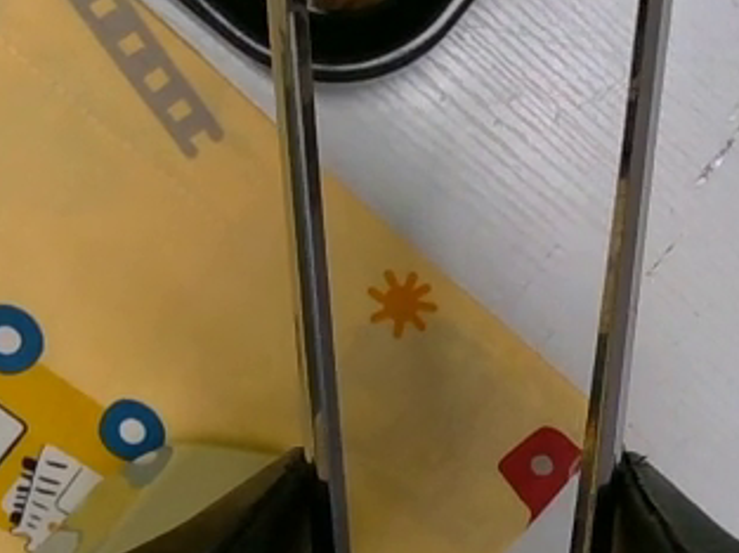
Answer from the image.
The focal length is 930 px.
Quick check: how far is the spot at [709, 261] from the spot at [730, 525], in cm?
8.9 centimetres
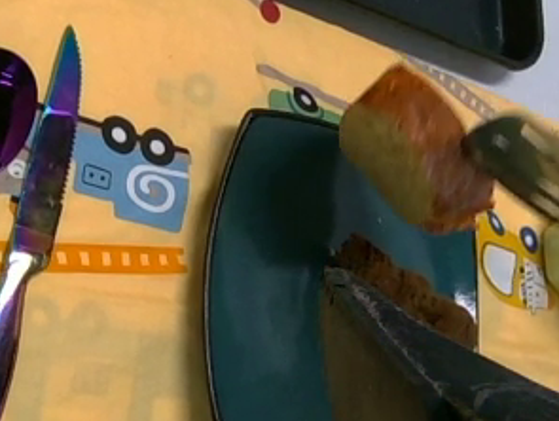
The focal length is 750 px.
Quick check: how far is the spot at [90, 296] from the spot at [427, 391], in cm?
26.1 centimetres
